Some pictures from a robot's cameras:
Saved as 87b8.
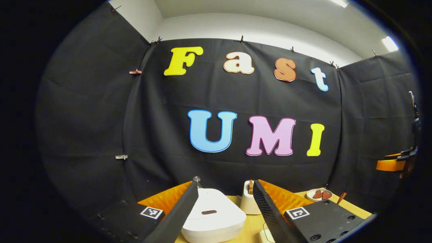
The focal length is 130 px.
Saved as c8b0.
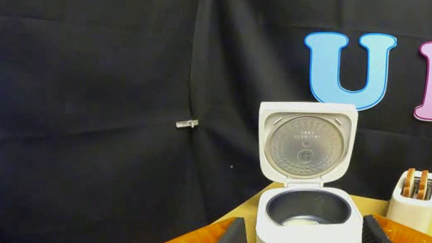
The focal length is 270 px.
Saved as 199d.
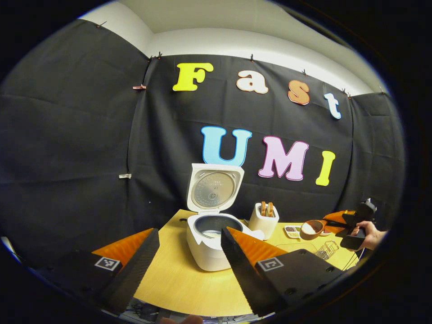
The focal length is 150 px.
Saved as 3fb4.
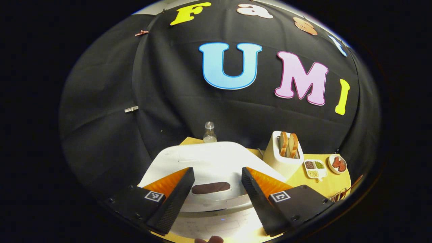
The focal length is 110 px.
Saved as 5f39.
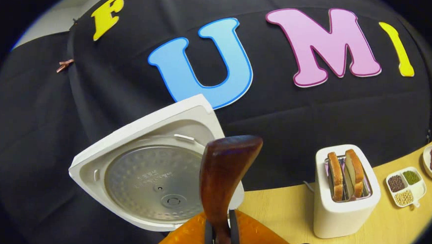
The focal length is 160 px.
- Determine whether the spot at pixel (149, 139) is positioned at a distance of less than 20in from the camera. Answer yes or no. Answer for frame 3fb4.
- No.
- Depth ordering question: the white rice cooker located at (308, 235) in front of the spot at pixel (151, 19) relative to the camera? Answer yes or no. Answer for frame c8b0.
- Yes.
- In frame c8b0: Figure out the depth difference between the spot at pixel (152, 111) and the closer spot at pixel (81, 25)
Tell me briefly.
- Estimated 11.4in.
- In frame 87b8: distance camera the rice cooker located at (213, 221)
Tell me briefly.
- Maybe 12.0in.
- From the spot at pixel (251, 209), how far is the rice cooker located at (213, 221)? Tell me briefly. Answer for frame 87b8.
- Roughly 11.0in in a straight line.
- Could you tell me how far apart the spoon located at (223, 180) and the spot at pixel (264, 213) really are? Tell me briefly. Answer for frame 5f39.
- About 17.0in, straight-line.
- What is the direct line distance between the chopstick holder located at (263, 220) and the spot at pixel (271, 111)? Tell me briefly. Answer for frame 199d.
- About 30.5in apart.
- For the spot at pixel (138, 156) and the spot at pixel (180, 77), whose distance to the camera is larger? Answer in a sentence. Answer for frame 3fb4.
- The spot at pixel (138, 156) is further away.
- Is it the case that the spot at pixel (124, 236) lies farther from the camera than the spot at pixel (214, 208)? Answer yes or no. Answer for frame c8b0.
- No.
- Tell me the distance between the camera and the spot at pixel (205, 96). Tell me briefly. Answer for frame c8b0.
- Close to 46.4in.
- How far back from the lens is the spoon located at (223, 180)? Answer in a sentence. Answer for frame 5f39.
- I'd say 3.3in.
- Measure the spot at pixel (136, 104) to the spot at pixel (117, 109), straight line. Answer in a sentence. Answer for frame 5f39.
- The distance is about 3.2in.
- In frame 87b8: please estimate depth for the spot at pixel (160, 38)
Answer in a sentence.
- It's 38.1in away.
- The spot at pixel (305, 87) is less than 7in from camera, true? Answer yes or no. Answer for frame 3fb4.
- No.
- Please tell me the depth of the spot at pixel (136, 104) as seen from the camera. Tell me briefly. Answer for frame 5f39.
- About 20.1in.
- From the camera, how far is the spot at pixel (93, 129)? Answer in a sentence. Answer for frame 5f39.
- The spot at pixel (93, 129) sits about 20.0in away.
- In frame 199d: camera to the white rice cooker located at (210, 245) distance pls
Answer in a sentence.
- I'd estimate 14.2in.
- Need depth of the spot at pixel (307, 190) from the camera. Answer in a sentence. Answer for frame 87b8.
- It's about 27.2in away.
